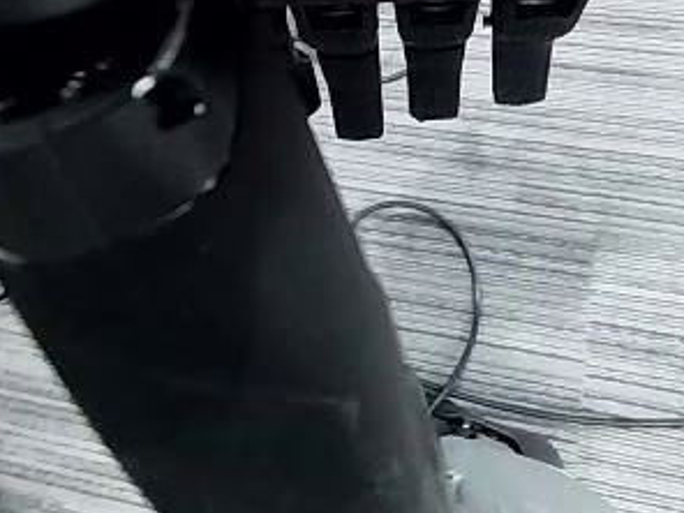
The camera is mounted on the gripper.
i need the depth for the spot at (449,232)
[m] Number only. 0.673
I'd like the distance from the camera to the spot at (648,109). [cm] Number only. 66.1
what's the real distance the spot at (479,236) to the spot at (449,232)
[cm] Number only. 2.9
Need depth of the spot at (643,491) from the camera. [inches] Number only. 23.4
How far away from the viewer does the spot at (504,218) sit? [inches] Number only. 26.2
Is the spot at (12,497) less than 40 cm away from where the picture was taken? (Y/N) N
